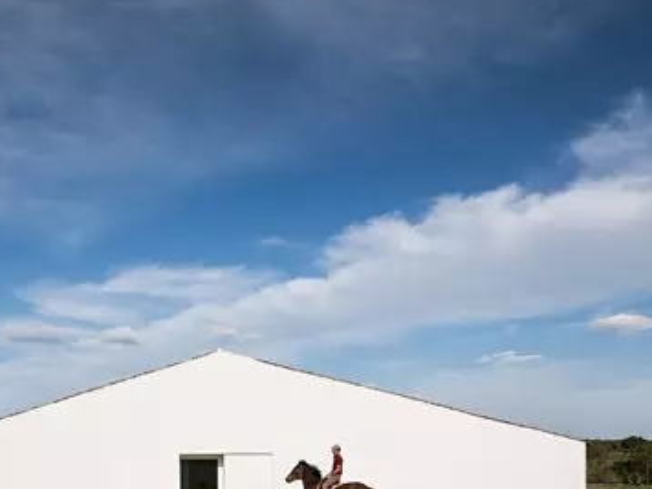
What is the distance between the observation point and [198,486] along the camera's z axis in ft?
94.2

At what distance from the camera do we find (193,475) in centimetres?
2883

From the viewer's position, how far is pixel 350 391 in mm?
26194

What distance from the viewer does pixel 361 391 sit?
2618cm

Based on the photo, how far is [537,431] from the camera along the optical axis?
2647 centimetres

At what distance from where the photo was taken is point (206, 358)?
26.1 meters

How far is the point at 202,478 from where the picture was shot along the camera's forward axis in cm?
2879

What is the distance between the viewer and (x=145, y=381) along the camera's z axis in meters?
25.9
